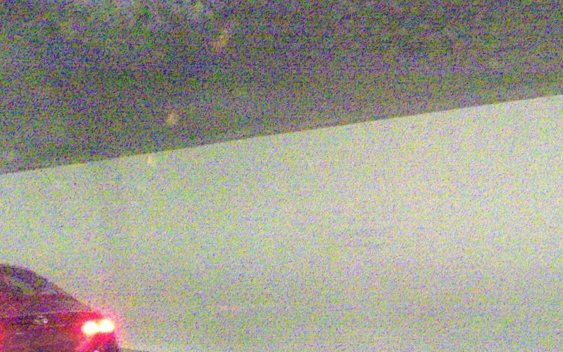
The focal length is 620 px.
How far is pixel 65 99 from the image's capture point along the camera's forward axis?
10970mm

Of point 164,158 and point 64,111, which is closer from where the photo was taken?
point 164,158

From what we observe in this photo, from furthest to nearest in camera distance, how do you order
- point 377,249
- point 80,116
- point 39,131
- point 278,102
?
point 39,131
point 80,116
point 278,102
point 377,249

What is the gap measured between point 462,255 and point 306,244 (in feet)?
7.55

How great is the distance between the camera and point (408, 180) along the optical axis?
7.24 meters

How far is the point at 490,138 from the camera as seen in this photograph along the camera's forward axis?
21.3 feet

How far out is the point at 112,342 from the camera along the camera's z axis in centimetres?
518

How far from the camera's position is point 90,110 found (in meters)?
10.7

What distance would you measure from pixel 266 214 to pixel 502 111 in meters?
3.71

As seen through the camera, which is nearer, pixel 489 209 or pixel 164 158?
pixel 489 209

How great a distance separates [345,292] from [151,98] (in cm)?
415

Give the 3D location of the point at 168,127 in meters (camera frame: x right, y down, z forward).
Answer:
(-1.60, -0.66, 9.76)

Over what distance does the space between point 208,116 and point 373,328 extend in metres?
3.77

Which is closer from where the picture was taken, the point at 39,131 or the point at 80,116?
the point at 80,116

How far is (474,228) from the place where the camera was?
667 centimetres

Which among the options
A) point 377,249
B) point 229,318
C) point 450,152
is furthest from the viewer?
point 229,318

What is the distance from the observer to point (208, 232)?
962cm

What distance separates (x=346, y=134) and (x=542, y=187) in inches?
99.5

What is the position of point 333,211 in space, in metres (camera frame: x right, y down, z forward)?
(0.68, 0.43, 8.02)

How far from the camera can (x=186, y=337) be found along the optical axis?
373 inches

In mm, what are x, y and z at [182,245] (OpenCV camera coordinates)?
(-1498, 1052, 9990)

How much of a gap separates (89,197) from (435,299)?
22.6ft

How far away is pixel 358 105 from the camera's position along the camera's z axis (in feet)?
24.7
